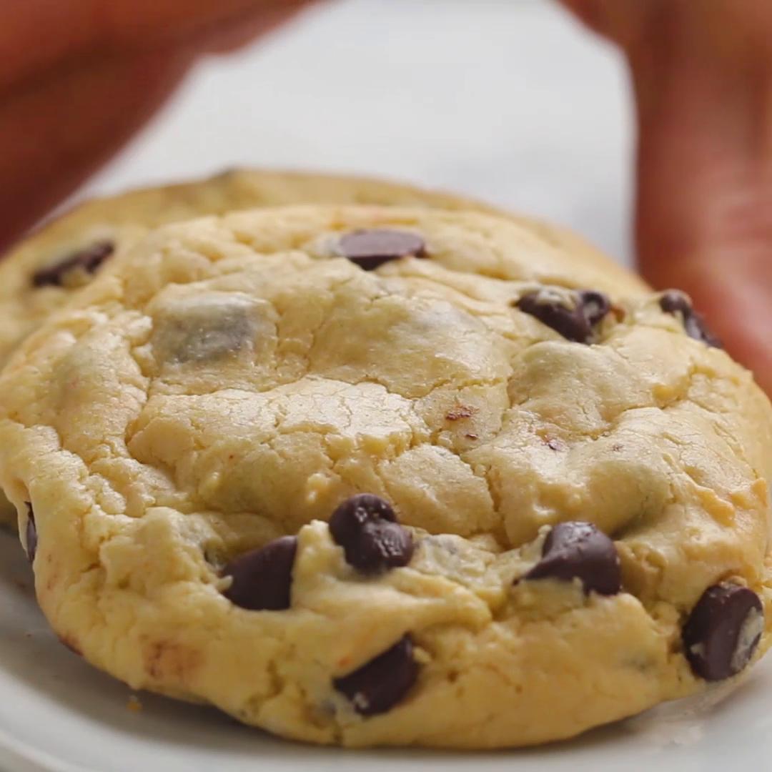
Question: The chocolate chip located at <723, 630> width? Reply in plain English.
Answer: About 1.0 cm across.

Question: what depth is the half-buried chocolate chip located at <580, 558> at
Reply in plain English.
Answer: Looks like 16.8 cm.

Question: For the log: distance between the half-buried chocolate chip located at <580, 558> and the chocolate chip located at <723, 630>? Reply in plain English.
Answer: That's roughly 1.7 cm.

